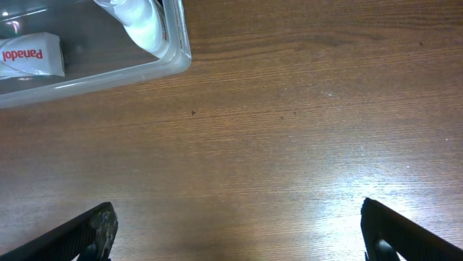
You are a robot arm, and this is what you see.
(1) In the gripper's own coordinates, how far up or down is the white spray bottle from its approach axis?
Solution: up by 7.8 cm
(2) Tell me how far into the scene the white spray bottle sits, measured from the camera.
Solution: about 19.0 cm
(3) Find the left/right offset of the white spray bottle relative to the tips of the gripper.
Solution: left by 7.5 cm
